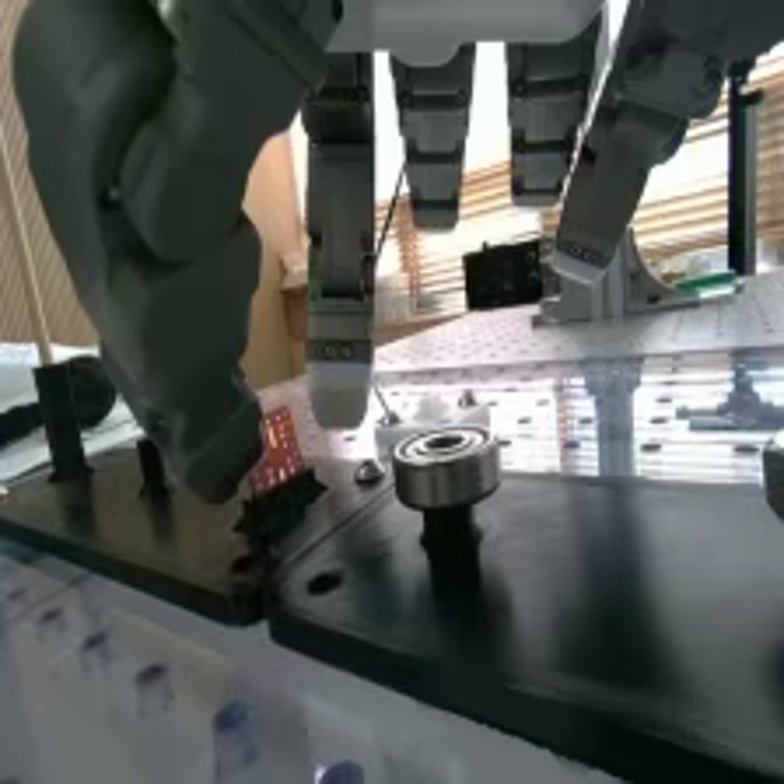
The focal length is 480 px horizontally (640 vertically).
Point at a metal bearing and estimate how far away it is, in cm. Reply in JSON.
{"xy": [446, 467], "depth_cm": 9.8}
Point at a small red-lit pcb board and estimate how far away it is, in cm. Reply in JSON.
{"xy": [281, 460], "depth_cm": 14.4}
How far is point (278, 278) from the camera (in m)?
3.49
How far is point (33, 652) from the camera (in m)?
0.11
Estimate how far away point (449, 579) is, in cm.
9.5
